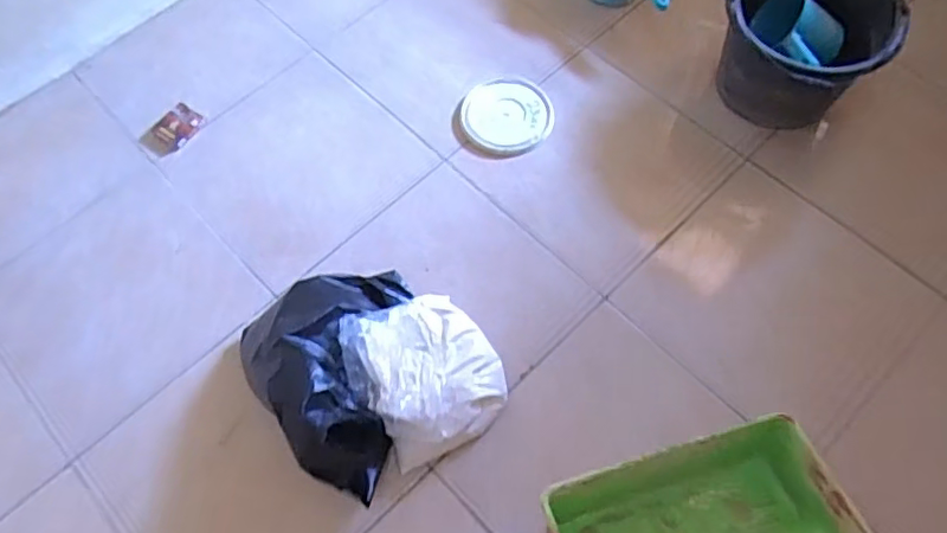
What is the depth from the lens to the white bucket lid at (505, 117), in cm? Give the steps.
Opposite edges: (455, 117), (554, 117)
Actual span parallel to the image plane ≈ 19.0 cm
Span in the image = 554 − 455 = 99 px
Focal length ≈ 670 px
Distance from the camera = focal length × actual span ÷ span in the image = 670 × 19.0 ÷ 99 = 128.6 cm
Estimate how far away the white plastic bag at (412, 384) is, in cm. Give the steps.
Opposite edges: (392, 306), (462, 445)
Actual span parallel to the image plane ≈ 24.1 cm
Span in the image = √((462 − 392)² + (445 − 306)²) = 156 px
Distance from the camera = focal length × actual span ÷ span in the image = 670 × 24.1 ÷ 156 = 103.5 cm
